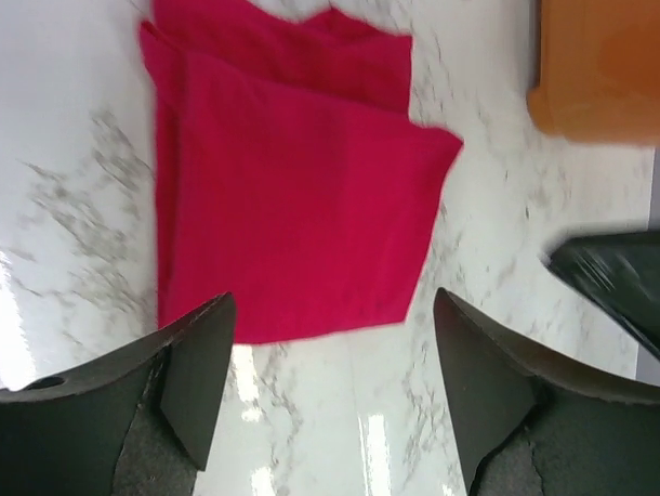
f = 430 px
The point at (x=641, y=449) has a depth from the camera of 5.1 centimetres.
From the lens, the point at (x=333, y=483) is about 38.3 centimetres away.
The distance between the camera and the point at (x=407, y=4) comes out to 34.1 centimetres.
Measured point to point, the point at (x=407, y=4) and the point at (x=469, y=343) are 32.3 centimetres apart.
The point at (x=367, y=347) appears at a camera distance of 37.6 centimetres.
The distance between the lens and the point at (x=469, y=343) is 10.7 centimetres.
Given the point at (x=575, y=287) and the point at (x=288, y=89), the farther one from the lens is the point at (x=288, y=89).
